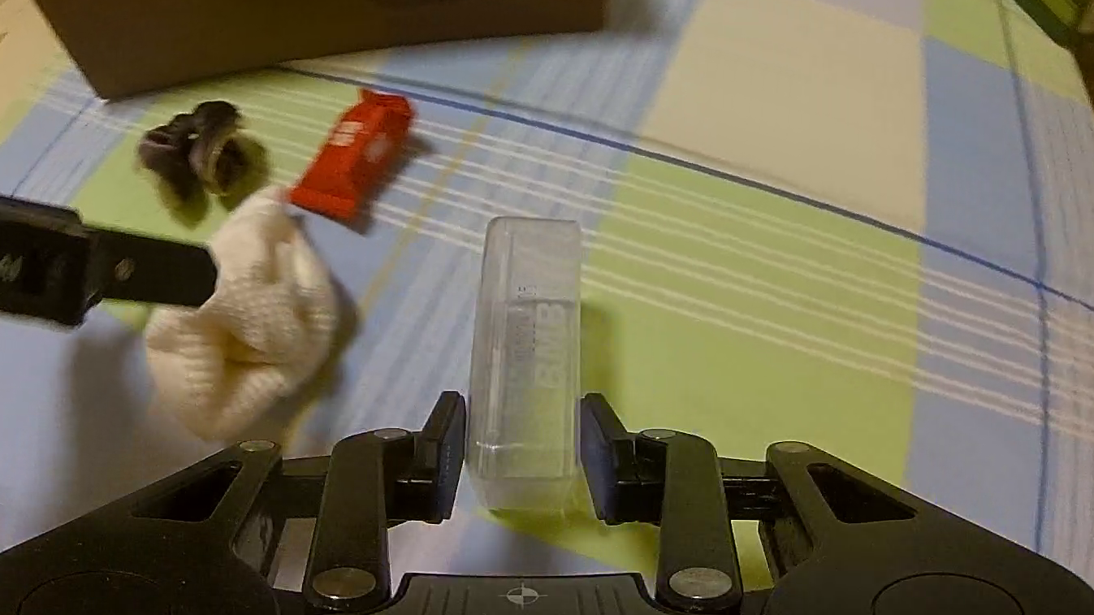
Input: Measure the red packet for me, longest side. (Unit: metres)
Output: 0.063
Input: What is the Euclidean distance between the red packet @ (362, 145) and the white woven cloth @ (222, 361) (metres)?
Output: 0.113
